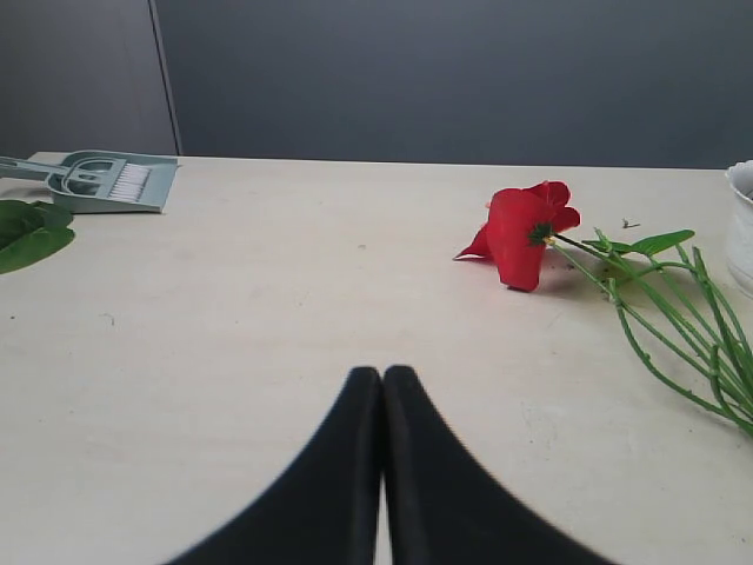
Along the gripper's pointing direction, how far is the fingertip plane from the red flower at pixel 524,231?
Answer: 0.311 m
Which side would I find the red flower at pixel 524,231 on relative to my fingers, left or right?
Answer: Right
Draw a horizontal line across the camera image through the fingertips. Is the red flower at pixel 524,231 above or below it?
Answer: Above
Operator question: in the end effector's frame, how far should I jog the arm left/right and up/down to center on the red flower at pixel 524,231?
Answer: Right by 0.110 m, down by 0.062 m
